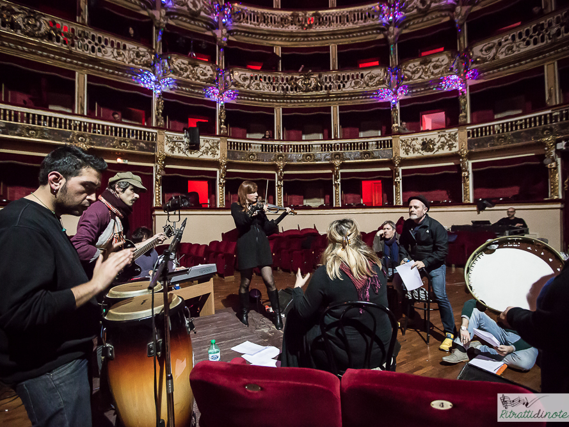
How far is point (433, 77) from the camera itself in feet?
38.9

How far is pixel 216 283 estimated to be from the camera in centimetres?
669

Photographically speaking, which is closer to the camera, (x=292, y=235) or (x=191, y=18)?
(x=292, y=235)

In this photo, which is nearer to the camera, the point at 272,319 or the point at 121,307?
the point at 121,307

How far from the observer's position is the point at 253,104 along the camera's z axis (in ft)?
42.5

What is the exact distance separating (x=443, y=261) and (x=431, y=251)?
0.17m

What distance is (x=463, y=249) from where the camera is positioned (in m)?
8.12

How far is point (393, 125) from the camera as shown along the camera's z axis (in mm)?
12382

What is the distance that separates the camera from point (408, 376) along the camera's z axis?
0.97 meters

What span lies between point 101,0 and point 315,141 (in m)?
9.42

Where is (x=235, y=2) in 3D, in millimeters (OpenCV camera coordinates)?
(-2139, -9224, 12692)

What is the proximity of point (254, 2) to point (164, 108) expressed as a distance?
675cm

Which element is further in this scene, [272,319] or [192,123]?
[192,123]

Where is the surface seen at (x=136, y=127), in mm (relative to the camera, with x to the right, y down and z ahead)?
(-5357, -3090, 10395)

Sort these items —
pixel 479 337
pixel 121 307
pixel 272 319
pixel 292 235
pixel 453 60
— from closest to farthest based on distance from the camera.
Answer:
pixel 121 307 < pixel 479 337 < pixel 272 319 < pixel 292 235 < pixel 453 60

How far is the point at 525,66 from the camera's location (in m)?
10.2

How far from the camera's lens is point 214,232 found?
37.7 feet

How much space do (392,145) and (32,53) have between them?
12.9 meters

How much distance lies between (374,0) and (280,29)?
4.25 metres

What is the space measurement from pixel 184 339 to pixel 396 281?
2.90 metres

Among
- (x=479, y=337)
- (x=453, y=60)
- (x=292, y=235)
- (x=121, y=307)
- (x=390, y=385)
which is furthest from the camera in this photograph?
(x=453, y=60)

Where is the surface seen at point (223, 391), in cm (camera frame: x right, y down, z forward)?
(-22, 64, 104)

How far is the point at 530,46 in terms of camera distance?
32.7 feet
